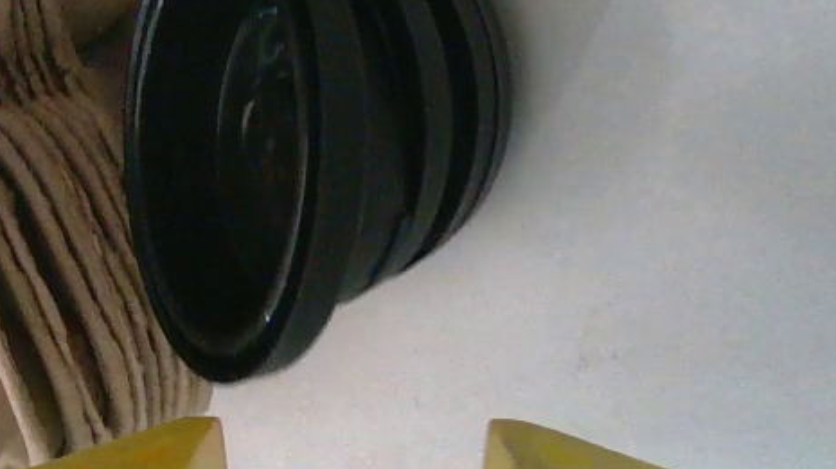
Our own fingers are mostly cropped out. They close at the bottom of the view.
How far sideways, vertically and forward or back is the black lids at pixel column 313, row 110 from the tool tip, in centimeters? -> 0.6 cm left, 3.8 cm up, 2.7 cm forward
